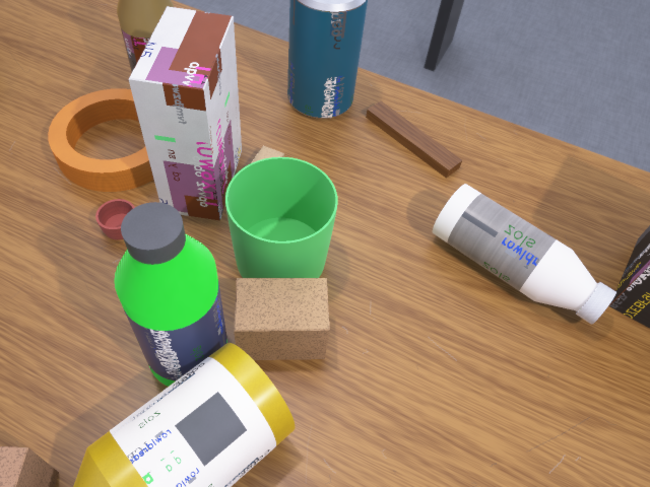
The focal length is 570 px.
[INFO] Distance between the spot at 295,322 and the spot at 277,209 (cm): 12
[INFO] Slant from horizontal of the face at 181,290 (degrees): 63
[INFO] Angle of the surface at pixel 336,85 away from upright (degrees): 0
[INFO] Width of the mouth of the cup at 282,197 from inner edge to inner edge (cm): 8
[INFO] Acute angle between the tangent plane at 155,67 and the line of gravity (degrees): 90
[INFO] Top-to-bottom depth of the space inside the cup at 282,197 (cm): 7
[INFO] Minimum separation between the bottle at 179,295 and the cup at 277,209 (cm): 4
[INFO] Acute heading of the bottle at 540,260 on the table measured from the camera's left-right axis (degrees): 40
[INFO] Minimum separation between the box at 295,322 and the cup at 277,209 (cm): 1
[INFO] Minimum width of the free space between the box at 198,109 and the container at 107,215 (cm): 2
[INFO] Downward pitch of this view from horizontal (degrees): 54
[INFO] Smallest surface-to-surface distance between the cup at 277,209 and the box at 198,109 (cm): 2
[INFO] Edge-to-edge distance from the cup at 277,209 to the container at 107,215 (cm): 8
